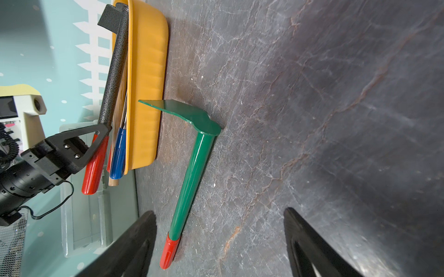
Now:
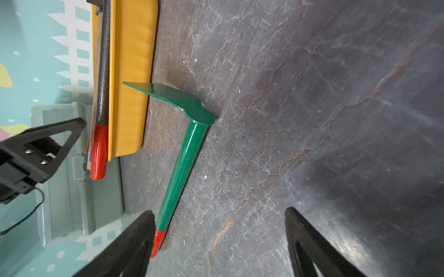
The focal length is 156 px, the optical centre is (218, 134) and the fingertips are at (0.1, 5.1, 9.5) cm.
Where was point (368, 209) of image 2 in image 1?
[365, 208]
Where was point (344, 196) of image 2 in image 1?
[342, 196]
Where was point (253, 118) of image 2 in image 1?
[255, 127]
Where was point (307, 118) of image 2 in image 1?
[303, 124]
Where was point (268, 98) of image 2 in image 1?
[267, 108]
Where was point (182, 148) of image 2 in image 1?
[191, 158]
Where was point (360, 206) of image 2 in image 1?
[358, 206]
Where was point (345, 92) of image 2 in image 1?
[334, 99]
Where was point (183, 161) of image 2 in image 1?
[193, 170]
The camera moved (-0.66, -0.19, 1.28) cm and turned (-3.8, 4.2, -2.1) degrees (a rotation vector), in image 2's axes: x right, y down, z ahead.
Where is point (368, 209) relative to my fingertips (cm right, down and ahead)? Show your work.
Same point in image 1: (365, 208)
Lens distortion: small
With the camera's turn undone = (365, 208) rotated by (3.8, -4.2, 2.1) degrees = (339, 196)
Disparity in x = 339 − 368 = -29 px
Pixels from centre = 339 − 218 = 121 px
Depth = (focal length × move right − pixels from centre × move ahead) / disparity = (156 × (-0.66) − 121 × 1.28) / (-29) = (-102.96 − 154.88) / (-29) = -257.84 / (-29) = 8.9 cm
Right of the camera ≈ 8.6 cm
Down from the camera ≈ 4.0 cm
From the fingertips = (right, down, depth) − fingertips = (8.6, 4.0, 8.9) − (0.1, 5.1, 9.5) = (8.5, -1.1, -0.6) cm
Would closing now pinch that exact spot? no
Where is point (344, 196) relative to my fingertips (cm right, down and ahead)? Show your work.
Same point in image 1: (342, 196)
Lens distortion: small
With the camera's turn undone = (342, 196) rotated by (3.8, -4.2, 2.1) degrees = (320, 185)
Disparity in x = 320 − 344 = -24 px
Pixels from centre = 320 − 218 = 102 px
Depth = (focal length × move right − pixels from centre × move ahead) / disparity = (156 × (-0.66) − 102 × 1.28) / (-24) = (-102.96 − 130.56) / (-24) = -233.52 / (-24) = 9.7 cm
Right of the camera ≈ 8.0 cm
Down from the camera ≈ 3.6 cm
From the fingertips = (right, down, depth) − fingertips = (8.0, 3.6, 9.7) − (0.1, 5.1, 9.5) = (7.9, -1.5, 0.2) cm
Would closing now pinch that exact spot? no
